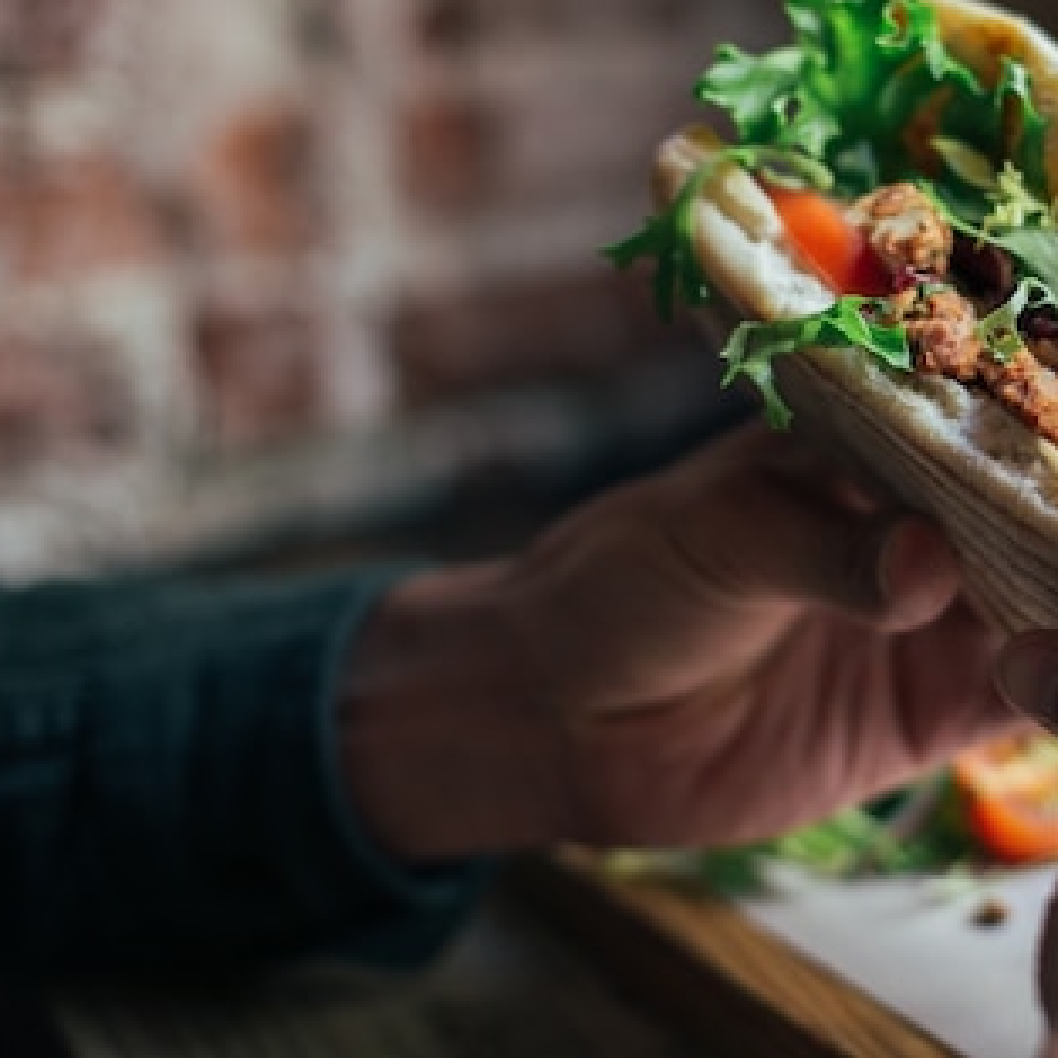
How far away does the sandwich sit from the point where this was shot? (Unit: cm) Tell me briefly. -> Maybe 79.6 cm.
quick check: the tomato slice at column 1019, row 796 or the baguette bun closer to cam? Tell me briefly. -> Looks like the baguette bun.
